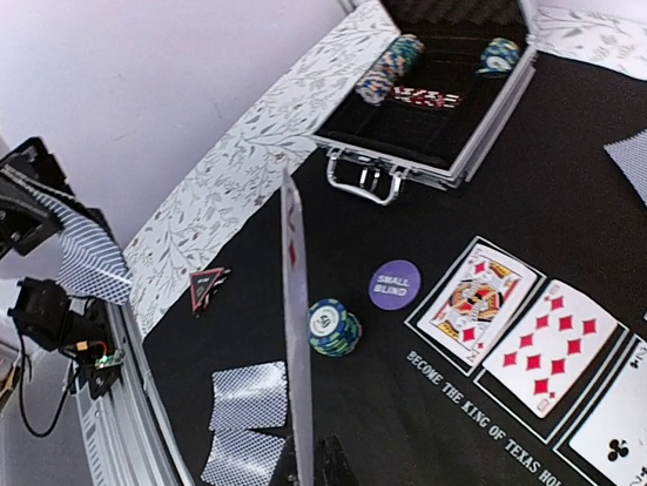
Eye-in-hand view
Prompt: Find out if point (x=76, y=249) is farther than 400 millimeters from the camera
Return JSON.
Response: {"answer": false}

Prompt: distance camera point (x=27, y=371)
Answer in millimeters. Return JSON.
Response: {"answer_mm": 665}

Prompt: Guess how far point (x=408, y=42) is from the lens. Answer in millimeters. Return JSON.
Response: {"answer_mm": 460}

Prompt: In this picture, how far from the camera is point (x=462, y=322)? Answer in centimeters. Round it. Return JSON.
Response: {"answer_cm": 28}

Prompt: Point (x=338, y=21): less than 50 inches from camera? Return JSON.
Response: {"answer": true}

